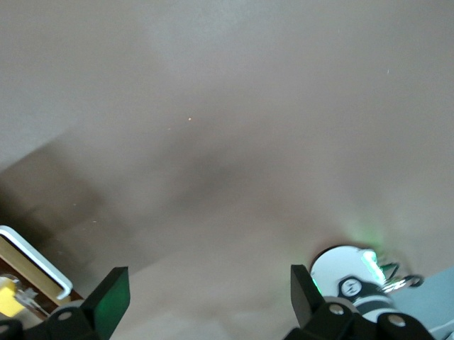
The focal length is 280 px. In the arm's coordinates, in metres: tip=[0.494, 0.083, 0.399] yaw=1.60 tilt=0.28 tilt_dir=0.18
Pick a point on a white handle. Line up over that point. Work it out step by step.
White handle: at (7, 231)
Spot straight below the gripper: (211, 122)
Error right in the image ≈ -0.330 m
Error up in the image ≈ -0.133 m
Image right, in the arm's axes = (cos(yaw), sin(yaw)) = (cos(1.60), sin(1.60)) = (-0.029, 1.000)
Image up, in the arm's axes = (-sin(yaw), cos(yaw)) = (-1.000, -0.029)
Move = error right × image right + error up × image up = -0.330 × (-0.029, 1.000) + (-0.133) × (-1.000, -0.029) = (0.143, -0.326) m
New position = tip + move = (0.494, 0.083) + (0.143, -0.326) = (0.637, -0.243) m
Distance to move = √(0.143² + (-0.326)²) = 0.356 m
Lined up before moving (within 0.02 m)? 0.356 ≥ 0.02, so no
